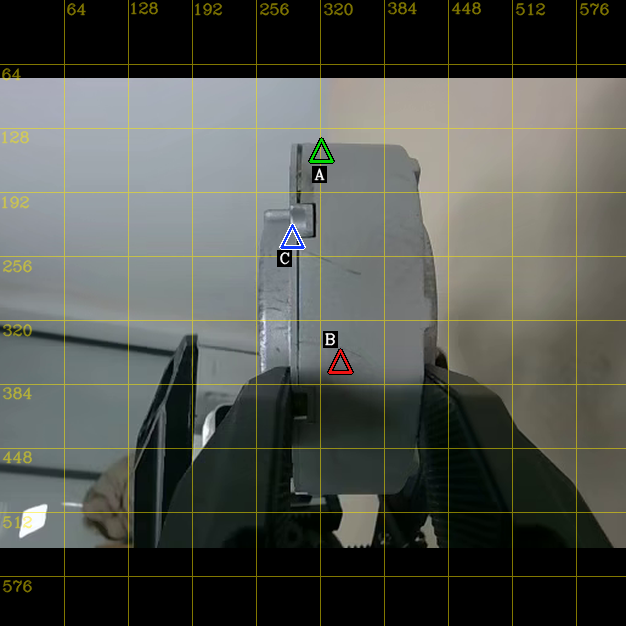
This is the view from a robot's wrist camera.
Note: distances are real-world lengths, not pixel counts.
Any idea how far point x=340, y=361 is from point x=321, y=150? 4.9 cm
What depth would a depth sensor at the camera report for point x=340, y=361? 8.9 cm
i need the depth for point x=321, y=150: 10.8 cm
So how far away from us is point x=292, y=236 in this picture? 9.5 cm
